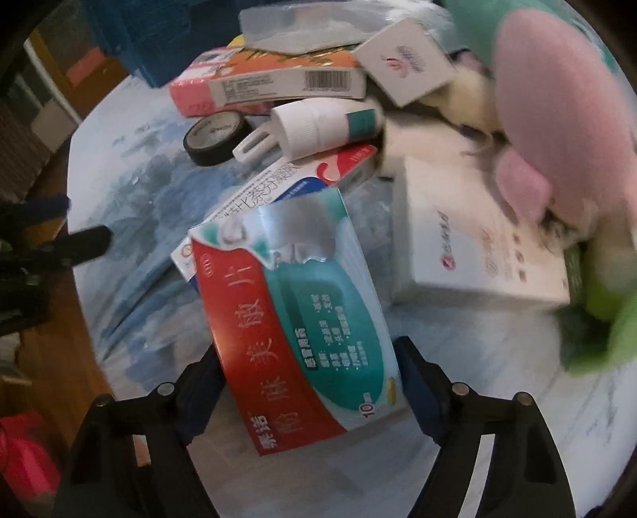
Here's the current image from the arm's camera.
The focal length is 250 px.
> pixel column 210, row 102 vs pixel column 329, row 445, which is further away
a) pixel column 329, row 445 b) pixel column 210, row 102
b
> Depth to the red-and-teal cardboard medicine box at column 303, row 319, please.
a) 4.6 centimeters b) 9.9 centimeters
b
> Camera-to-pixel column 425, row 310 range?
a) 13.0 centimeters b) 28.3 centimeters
a
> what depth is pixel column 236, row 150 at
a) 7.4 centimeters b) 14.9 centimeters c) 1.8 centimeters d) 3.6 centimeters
b
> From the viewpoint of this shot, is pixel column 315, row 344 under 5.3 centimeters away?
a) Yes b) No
b
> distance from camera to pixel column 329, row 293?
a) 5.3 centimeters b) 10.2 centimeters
b
